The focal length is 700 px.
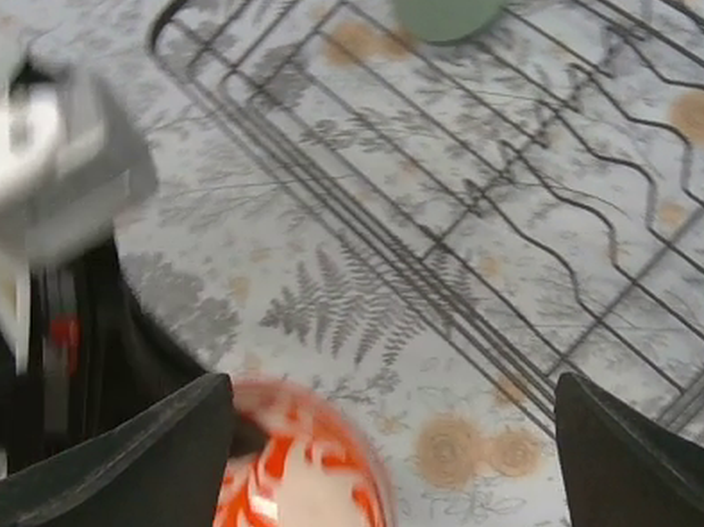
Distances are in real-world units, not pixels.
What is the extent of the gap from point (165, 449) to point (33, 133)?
0.363 feet

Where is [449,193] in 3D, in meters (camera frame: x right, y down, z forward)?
(0.067, -0.047, 0.481)

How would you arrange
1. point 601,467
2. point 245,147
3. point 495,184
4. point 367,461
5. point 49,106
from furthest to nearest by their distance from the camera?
point 245,147
point 495,184
point 367,461
point 49,106
point 601,467

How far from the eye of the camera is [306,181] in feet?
1.73

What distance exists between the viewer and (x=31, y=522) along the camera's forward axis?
72mm

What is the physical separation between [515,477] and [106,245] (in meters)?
0.28

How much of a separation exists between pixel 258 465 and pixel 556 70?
33.3 centimetres

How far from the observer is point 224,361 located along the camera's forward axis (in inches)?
20.03

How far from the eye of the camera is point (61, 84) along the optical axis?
0.641ft

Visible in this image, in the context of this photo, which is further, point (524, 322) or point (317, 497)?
point (524, 322)

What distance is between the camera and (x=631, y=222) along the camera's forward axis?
431 millimetres

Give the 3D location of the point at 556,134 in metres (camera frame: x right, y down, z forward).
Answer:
(0.137, -0.086, 0.466)

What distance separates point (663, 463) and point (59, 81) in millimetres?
178

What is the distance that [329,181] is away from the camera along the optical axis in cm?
52.0

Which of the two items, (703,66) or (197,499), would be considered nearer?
(197,499)

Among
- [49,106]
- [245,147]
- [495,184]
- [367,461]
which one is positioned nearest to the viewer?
[49,106]

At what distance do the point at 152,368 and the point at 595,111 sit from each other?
34.2 cm

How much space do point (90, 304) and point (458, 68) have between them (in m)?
0.36

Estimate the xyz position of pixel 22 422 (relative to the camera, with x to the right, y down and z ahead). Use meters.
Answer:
(-0.101, 0.049, 0.220)

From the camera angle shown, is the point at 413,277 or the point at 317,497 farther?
the point at 413,277

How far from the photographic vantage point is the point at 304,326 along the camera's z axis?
494 mm

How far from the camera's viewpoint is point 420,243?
47.9 cm

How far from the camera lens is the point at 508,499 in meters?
0.41
